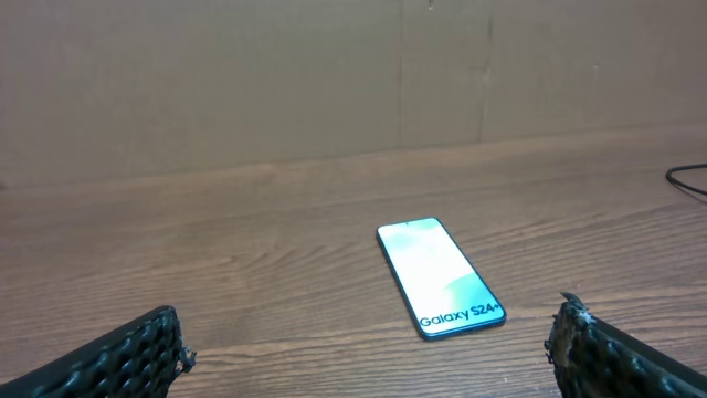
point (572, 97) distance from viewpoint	0.616 meters
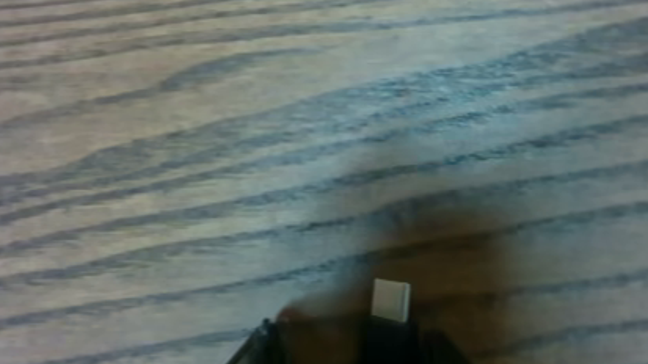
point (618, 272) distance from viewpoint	0.093 meters
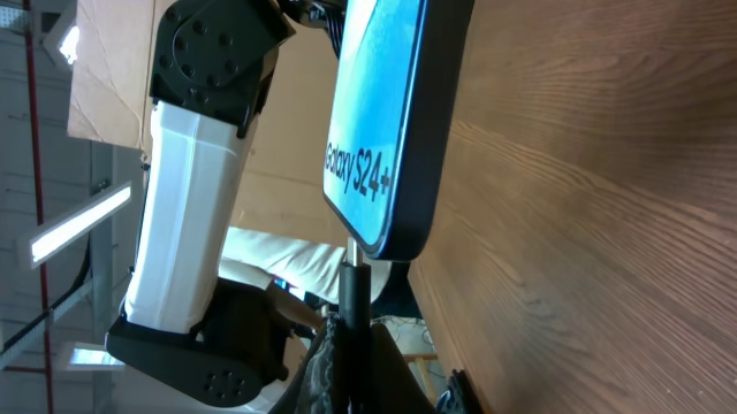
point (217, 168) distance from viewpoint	0.246 meters
